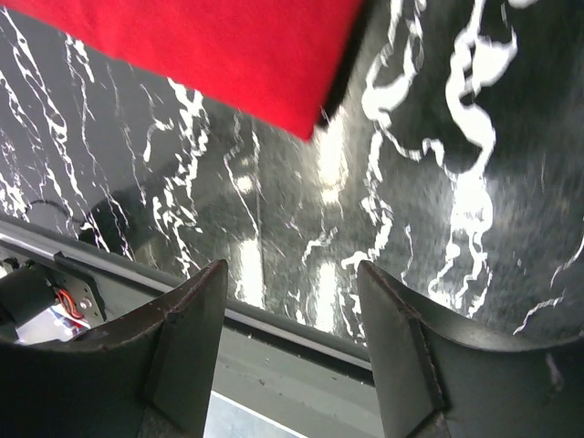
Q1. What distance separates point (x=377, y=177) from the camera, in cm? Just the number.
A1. 20.0

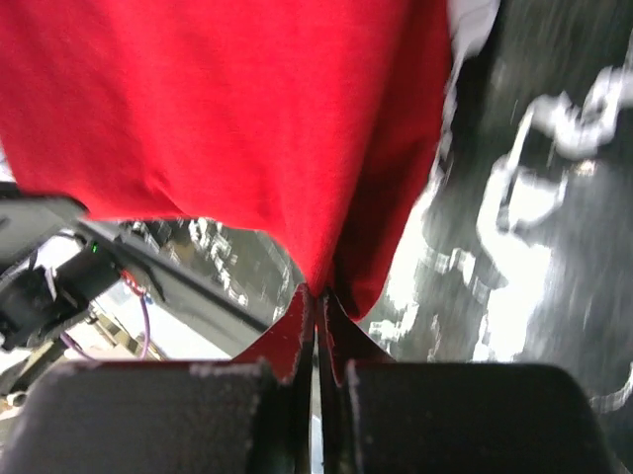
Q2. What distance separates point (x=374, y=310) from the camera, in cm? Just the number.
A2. 23.2

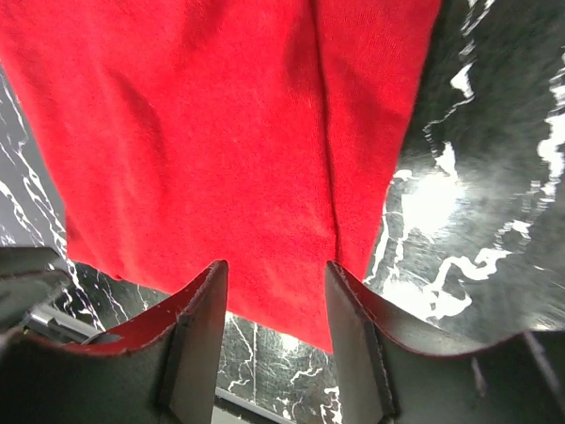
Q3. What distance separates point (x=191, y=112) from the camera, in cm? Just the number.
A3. 19.6

